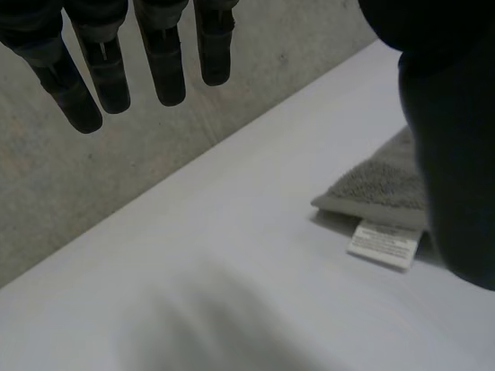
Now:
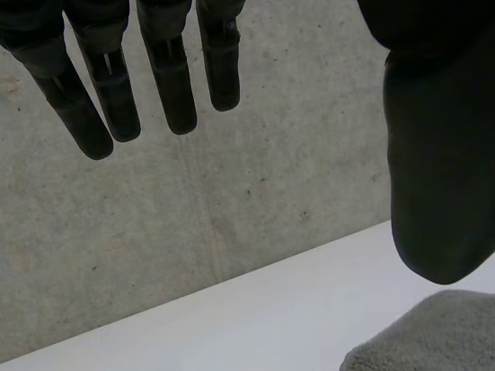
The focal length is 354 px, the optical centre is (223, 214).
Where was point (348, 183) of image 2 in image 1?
[319, 15]
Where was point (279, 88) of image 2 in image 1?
out of view
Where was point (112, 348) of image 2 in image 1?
[136, 221]
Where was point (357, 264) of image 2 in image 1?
[346, 89]
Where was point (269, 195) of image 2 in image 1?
[243, 43]
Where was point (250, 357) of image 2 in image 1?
[274, 182]
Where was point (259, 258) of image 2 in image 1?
[247, 112]
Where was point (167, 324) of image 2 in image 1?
[180, 189]
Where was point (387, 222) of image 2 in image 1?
[364, 50]
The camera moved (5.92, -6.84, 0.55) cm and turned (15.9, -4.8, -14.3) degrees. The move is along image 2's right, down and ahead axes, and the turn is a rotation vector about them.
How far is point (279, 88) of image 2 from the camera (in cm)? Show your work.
In image 1: out of view, so can't triangulate
Depth: about 69.8 cm
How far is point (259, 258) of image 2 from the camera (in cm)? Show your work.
In image 1: (247, 112)
Lens distortion: small
With the camera's turn undone = (247, 112) rotated by (-15.9, 4.8, 14.3) degrees = (287, 224)
Shift in y = 224 - 258 = -34 px
Pixels from centre = 224 - 214 = 10 px
Depth = (focal length * move down - pixels from centre * move ahead) / shift = (354 * (-6.84) - 10 * 0.55) / (-34) = (-2421.36 - 5.5) / (-34) = -2426.86 / (-34) = 71.4 cm
